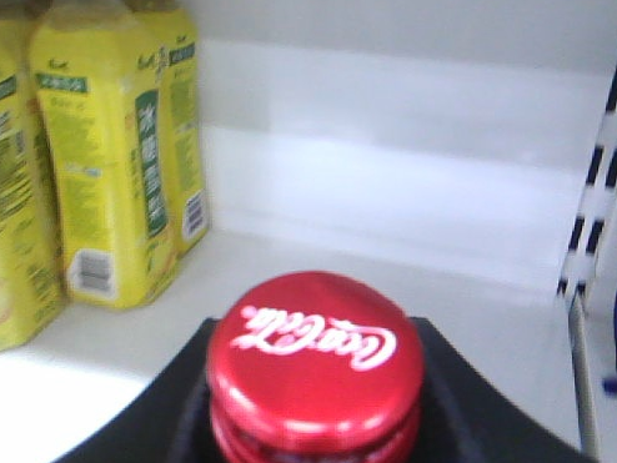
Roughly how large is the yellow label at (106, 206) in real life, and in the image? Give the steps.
Actual span ≈ 16.8 cm
Endpoints: (92, 30), (115, 307)
Span in pixels = √((115 − 92)² + (307 − 30)²) = 278 px
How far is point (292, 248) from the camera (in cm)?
47.6
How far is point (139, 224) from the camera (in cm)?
37.5
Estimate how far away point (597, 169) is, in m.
0.39
